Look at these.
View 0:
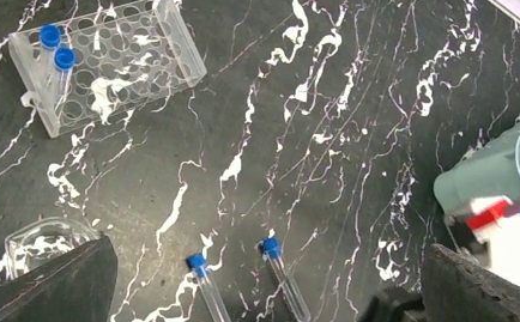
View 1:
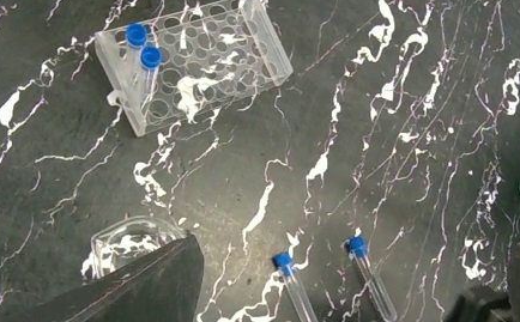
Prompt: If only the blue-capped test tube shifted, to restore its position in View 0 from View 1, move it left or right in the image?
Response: left

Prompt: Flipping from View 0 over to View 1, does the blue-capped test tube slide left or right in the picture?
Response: right

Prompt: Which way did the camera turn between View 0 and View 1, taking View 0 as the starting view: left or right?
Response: left

